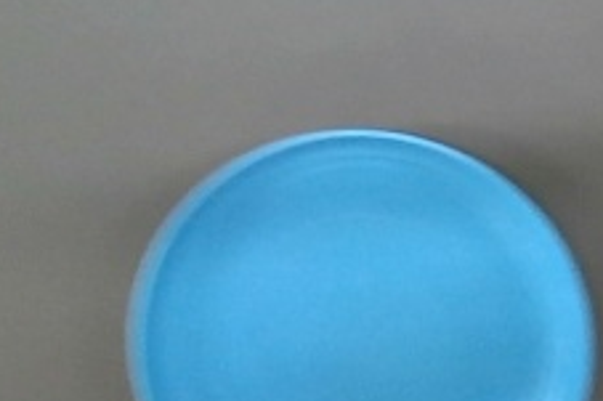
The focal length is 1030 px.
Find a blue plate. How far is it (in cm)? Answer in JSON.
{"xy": [357, 330], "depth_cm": 46.0}
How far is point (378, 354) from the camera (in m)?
0.463
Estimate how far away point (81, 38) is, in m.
0.429
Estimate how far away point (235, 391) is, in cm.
46.4
